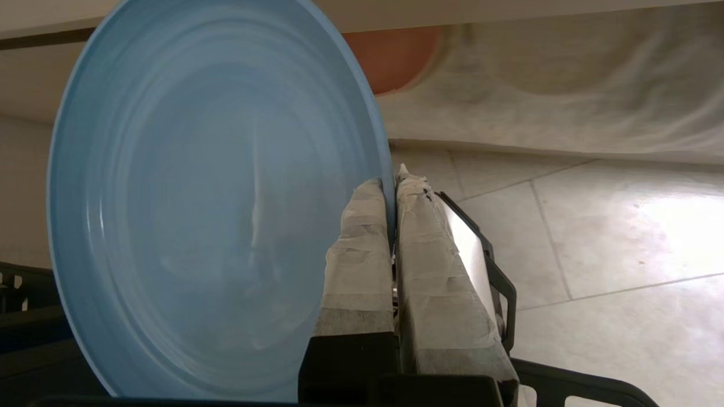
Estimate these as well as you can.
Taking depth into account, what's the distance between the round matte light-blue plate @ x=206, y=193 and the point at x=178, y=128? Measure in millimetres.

36

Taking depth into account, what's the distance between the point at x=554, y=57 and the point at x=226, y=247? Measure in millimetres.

567

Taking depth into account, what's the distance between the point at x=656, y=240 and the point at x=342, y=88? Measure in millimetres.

1038

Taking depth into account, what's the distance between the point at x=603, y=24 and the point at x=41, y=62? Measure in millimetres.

739

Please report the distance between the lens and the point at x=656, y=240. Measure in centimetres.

89.4

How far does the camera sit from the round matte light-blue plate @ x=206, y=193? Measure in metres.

0.192

